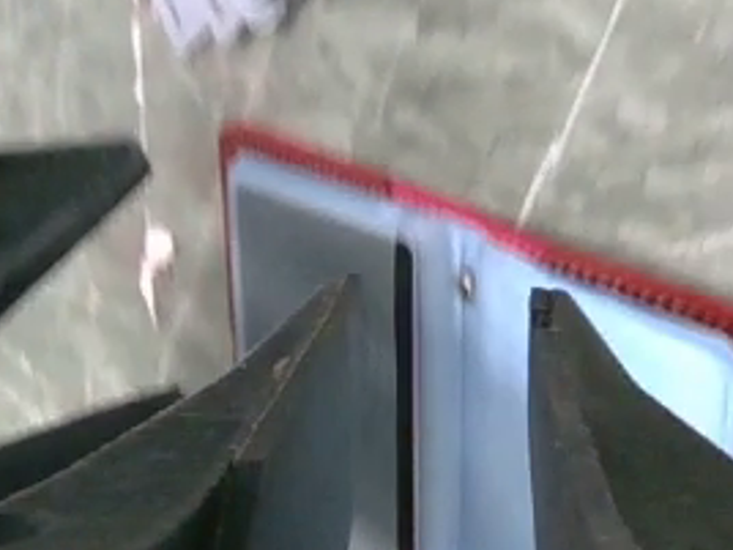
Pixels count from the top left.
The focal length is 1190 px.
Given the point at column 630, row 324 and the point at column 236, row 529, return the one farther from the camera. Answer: point at column 630, row 324
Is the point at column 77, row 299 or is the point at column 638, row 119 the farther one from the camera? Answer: point at column 77, row 299
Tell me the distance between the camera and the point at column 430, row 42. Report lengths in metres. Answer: 0.229
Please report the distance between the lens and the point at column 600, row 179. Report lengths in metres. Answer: 0.208
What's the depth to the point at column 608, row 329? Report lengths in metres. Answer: 0.211
